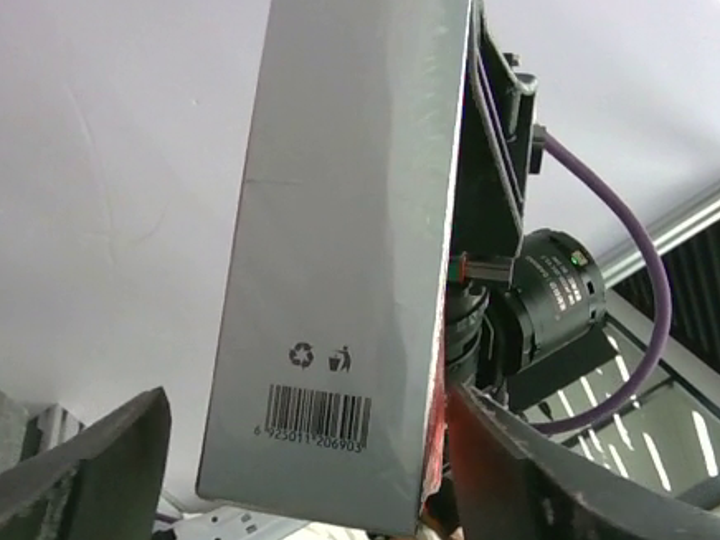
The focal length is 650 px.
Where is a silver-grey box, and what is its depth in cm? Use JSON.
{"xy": [321, 403], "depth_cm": 10.7}
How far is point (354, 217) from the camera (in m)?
0.110
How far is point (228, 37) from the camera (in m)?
0.637
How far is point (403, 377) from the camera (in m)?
0.106
